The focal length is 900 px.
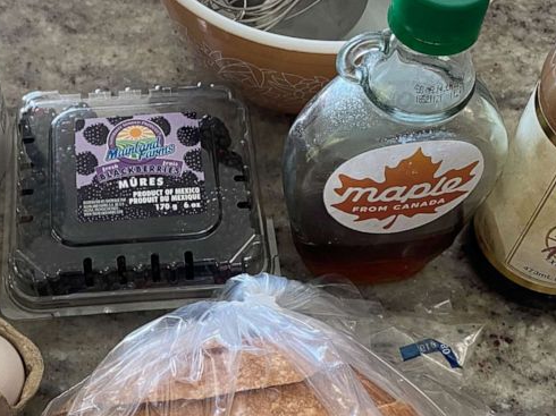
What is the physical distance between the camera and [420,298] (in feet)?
2.21

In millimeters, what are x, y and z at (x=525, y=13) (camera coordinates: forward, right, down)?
(834, 216, -170)

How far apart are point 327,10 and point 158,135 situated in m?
0.20

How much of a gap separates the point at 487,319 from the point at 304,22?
11.1 inches

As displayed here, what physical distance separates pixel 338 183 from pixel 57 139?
0.71 feet

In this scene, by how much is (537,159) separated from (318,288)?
161 millimetres

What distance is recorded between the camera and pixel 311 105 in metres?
0.58

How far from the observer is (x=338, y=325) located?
1.91 ft

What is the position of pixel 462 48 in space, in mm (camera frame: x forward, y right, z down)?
(474, 92, -80)

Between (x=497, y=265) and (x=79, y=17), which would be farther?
(x=79, y=17)

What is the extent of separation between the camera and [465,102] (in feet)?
1.76

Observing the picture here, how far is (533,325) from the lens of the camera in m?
0.67

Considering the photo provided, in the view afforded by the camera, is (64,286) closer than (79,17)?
Yes

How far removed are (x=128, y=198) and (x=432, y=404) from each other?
9.6 inches

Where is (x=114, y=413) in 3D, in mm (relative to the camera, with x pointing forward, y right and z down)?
(496, -93, 116)

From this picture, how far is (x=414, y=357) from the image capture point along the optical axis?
1.96 feet

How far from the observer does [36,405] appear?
1.97 ft

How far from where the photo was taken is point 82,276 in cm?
60

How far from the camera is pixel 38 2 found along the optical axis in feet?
2.66

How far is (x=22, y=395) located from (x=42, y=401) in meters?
0.07

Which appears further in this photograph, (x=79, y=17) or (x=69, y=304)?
(x=79, y=17)
